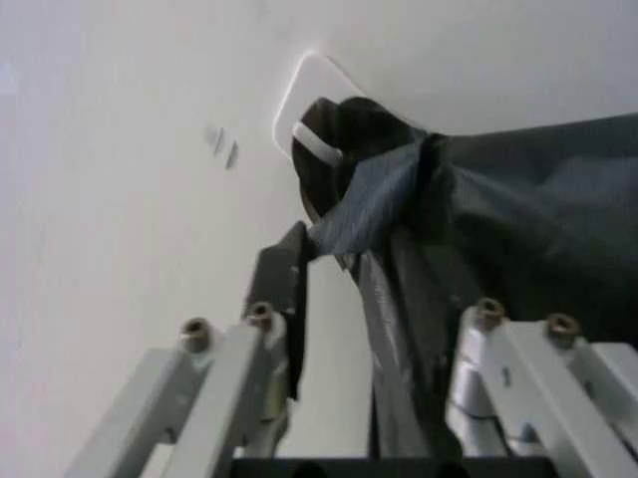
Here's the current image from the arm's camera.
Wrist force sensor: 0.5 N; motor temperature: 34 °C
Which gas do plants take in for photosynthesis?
Plants take in carbon dioxide for photosynthesis.
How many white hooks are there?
There is one white hook.
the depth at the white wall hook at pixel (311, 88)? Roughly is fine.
192 millimeters.
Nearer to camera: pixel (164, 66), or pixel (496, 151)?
Pixel (496, 151).
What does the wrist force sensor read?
The wrist force sensor reads 0.5 N.
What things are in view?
Black fabric, a white hook, a pale wall, gripper fingers
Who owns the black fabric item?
The photo can't tell who owns it.
